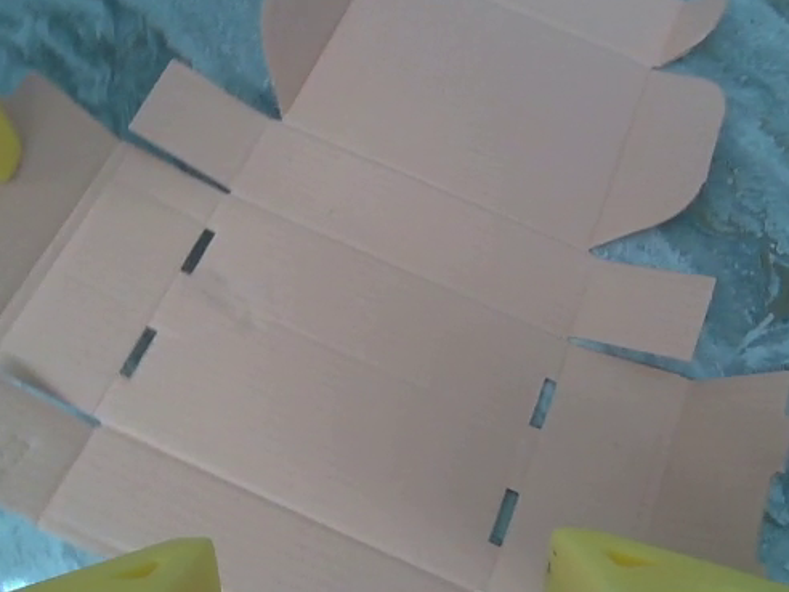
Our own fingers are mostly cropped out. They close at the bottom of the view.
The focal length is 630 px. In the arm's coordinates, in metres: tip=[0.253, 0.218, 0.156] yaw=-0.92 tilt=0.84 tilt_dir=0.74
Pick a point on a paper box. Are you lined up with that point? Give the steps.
Paper box: pixel (310, 353)
Spot straight below the gripper: (421, 578)
Error right in the image ≈ -0.040 m
Error up in the image ≈ 0.086 m
Image right, in the arm's axes = (cos(yaw), sin(yaw)) = (cos(-0.92), sin(-0.92)) = (0.606, -0.796)
Image up, in the arm's axes = (-sin(yaw), cos(yaw)) = (0.796, 0.606)
Move = error right · image right + error up · image up = -0.040 · (0.606, -0.796) + 0.086 · (0.796, 0.606) = (0.044, 0.084) m
Goal = tip + move = (0.253, 0.218) + (0.044, 0.084) = (0.297, 0.302) m
Length of the move = √(0.044² + 0.084²) = 0.095 m
Lined up (within 0.02 m)? 0.095 ≥ 0.02, so no
